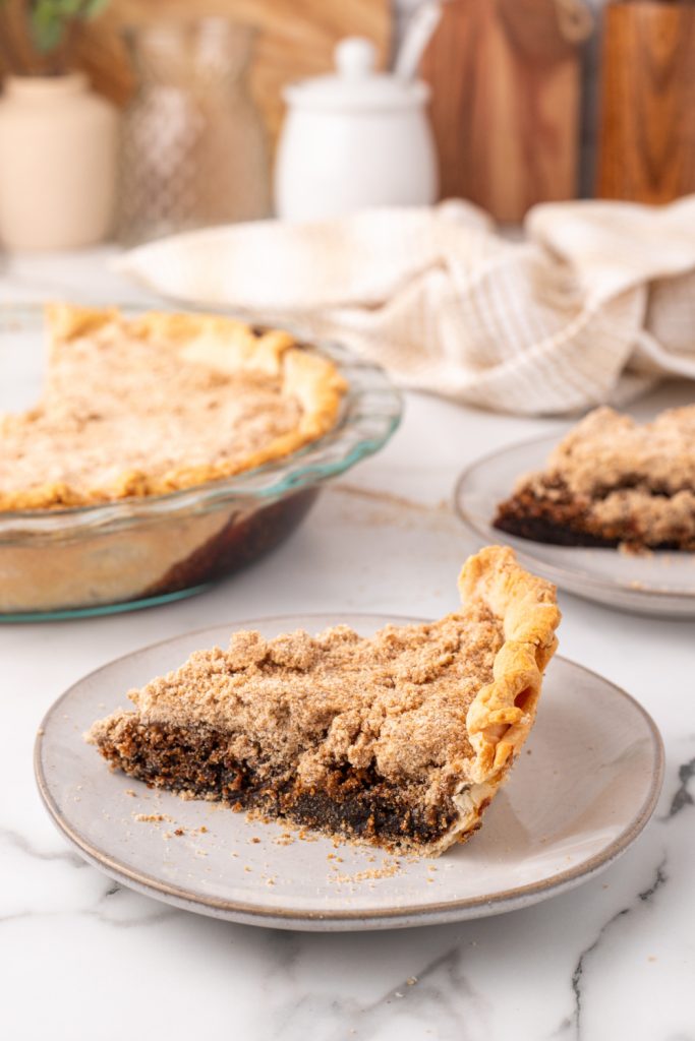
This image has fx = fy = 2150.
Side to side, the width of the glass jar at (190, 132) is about 10 centimeters.
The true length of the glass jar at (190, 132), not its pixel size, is 15 centimeters.
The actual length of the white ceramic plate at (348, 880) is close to 19 centimeters.
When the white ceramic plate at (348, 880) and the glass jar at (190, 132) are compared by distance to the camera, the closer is the white ceramic plate.
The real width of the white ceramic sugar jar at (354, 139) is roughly 12 centimeters.
